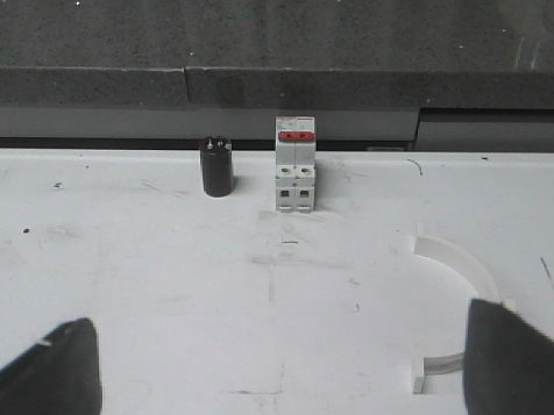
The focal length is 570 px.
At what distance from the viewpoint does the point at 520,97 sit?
21.02 inches

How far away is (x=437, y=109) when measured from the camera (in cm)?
57.1

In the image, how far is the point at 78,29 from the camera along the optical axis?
1.950 feet

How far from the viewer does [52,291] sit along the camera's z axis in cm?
45.7

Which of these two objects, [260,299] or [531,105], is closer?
[260,299]

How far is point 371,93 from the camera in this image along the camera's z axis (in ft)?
1.77

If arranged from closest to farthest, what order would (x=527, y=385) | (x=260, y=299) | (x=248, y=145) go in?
(x=527, y=385) < (x=260, y=299) < (x=248, y=145)

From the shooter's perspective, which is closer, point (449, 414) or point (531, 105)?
point (449, 414)

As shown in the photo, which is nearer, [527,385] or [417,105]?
[527,385]

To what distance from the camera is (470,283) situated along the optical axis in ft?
1.51

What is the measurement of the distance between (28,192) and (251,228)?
8.66 inches

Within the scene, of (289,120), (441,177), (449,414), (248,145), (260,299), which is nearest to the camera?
(449,414)

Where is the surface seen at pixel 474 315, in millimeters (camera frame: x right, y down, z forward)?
(39, 21, 114)

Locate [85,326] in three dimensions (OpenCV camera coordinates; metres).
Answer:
(-0.037, 0.023, 0.110)

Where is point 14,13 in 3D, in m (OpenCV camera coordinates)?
(-0.285, -0.211, 0.626)

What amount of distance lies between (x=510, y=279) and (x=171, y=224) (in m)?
0.29

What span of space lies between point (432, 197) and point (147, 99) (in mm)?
287

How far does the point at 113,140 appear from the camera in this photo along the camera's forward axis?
60.5cm

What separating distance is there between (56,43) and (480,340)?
0.56 m

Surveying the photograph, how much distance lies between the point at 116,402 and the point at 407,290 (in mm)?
231

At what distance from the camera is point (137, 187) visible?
0.55 m

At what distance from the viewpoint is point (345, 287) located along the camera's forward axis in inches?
18.04
